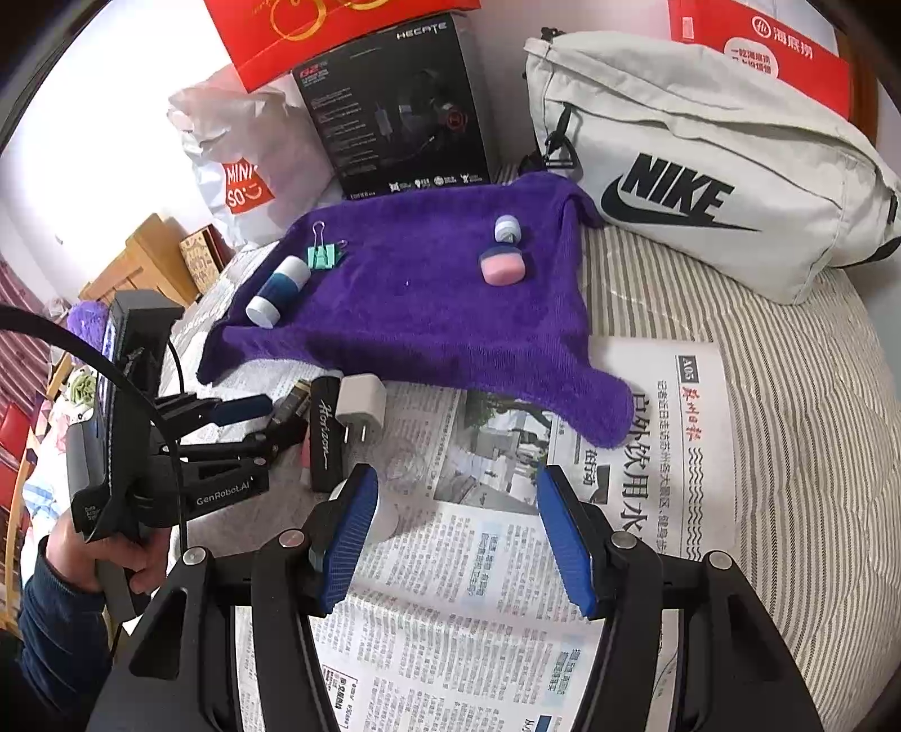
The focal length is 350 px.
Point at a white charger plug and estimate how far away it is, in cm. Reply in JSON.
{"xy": [361, 407], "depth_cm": 20.9}
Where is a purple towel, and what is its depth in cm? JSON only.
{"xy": [428, 304], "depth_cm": 27.5}
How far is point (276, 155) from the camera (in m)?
0.324
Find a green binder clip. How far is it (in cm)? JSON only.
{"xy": [324, 254], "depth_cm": 34.0}
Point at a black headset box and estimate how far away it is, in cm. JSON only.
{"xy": [395, 113], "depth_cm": 31.1}
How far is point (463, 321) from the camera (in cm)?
25.6
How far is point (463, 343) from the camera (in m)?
0.199
